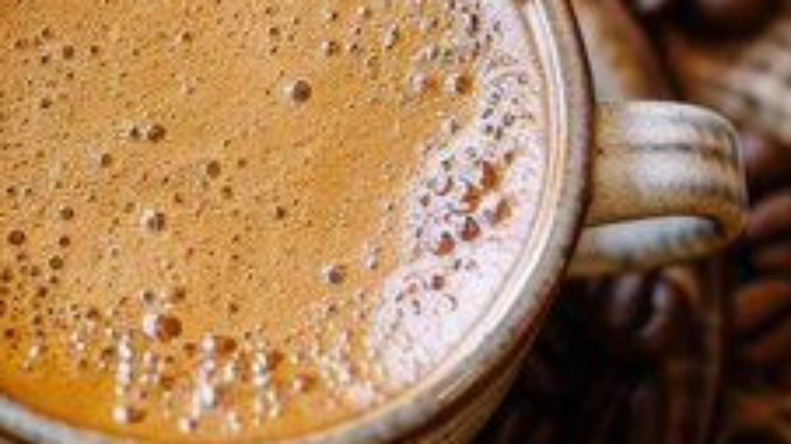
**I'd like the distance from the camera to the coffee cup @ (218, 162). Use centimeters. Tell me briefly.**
Looks like 35.9 centimeters.

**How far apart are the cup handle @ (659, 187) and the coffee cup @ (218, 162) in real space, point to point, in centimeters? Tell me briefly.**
roughly 5.0 centimeters

